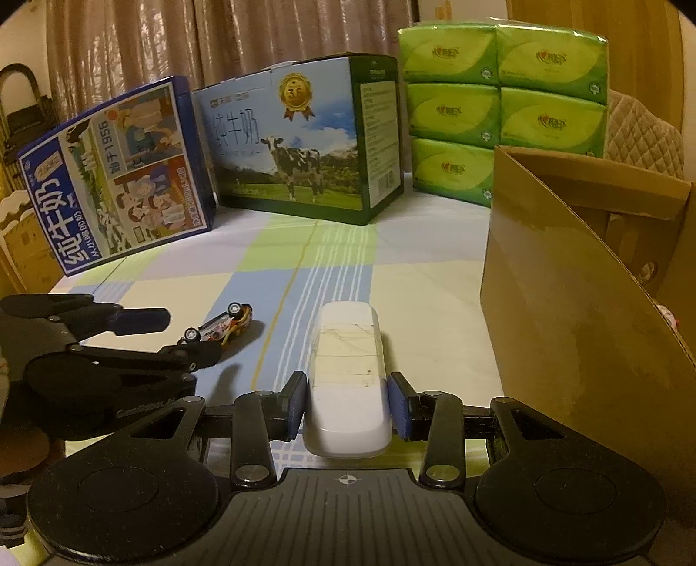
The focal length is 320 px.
At what distance from the camera does the surface at (396, 312) appear in centimeters? Digits only.

25.7

Depth estimate for the surface at (319, 122), please. I need it in centimeters. Digits only.

31.5

For the surface at (346, 68) and the surface at (409, 395), whose distance to the camera is larger?

surface at (346, 68)

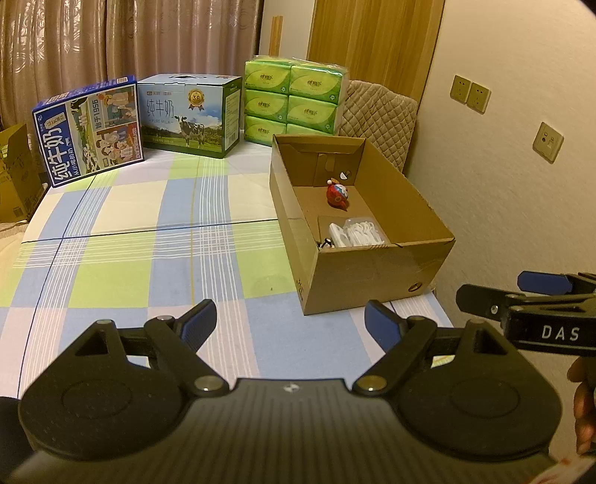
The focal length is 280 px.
At what distance from the camera does the surface at (499, 242) appear in centimeters? Digits only.

69.8

Depth estimate for the surface at (234, 301), please. I need it in centimeters. Digits only.

38.9

For the surface at (141, 38) and the surface at (461, 72), whose distance to the camera is larger?

surface at (141, 38)

